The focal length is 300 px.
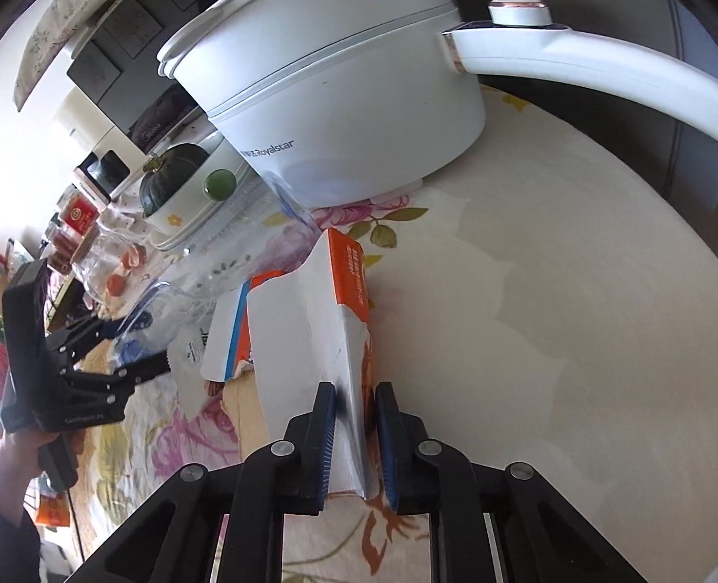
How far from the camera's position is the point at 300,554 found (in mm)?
103

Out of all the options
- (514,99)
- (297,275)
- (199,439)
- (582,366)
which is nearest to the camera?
(582,366)

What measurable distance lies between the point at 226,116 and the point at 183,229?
0.158m

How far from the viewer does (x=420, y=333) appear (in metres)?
0.148

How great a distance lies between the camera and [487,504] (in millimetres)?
60

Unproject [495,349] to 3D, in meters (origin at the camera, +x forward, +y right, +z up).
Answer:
(0.126, 0.063, -0.026)

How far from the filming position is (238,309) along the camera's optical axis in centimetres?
17.1

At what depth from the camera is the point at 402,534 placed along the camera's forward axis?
0.313ft

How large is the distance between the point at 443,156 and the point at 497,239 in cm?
7.5

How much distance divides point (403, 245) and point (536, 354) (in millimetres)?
104

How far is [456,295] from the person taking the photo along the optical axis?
0.494 ft

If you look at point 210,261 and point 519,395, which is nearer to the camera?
point 519,395

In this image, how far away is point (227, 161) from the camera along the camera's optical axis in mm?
274

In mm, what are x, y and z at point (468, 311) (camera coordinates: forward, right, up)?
(143, 55, -9)

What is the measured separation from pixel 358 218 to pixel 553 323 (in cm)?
15.2

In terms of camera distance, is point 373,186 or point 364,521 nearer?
point 364,521

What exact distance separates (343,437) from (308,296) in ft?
0.218

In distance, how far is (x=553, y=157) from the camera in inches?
6.75

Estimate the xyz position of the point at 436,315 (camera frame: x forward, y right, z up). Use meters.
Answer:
(0.149, 0.040, -0.012)

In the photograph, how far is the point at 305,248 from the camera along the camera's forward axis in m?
0.228

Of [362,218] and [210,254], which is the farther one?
[210,254]

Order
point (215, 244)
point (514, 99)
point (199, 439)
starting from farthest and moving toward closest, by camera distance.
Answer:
point (215, 244) → point (514, 99) → point (199, 439)

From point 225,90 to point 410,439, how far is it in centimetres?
20.5
